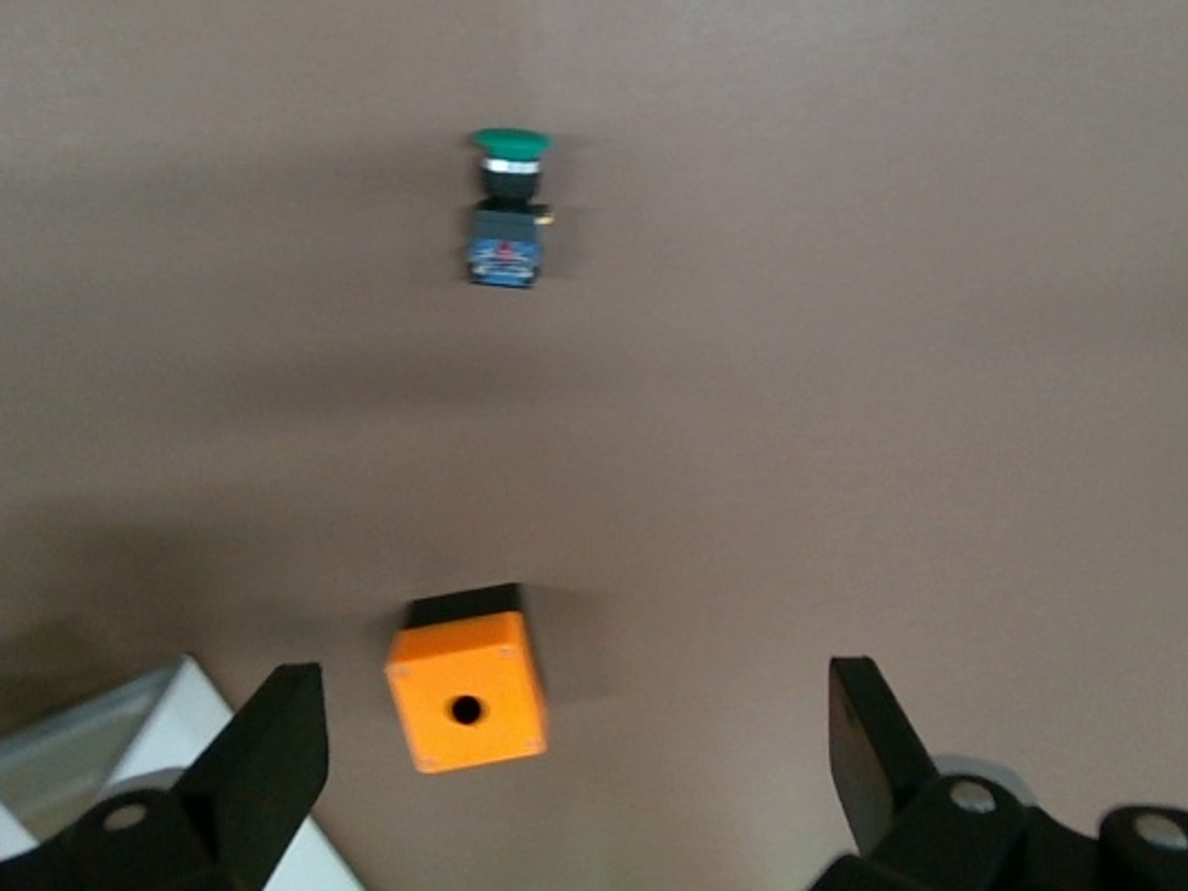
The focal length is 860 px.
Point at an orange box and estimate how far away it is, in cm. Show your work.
Pixel: (464, 685)
Endpoints: (445, 597), (482, 764)
Size in the image = √((482 − 445)² + (764 − 597)²) = 171 px
Real size ≈ 9.8 cm
Distance = focal length × real size ÷ size in the image = 860 × 9.8 ÷ 171 = 49.3 cm
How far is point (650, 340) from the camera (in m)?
0.490
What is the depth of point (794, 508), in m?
0.529
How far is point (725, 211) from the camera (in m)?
0.470
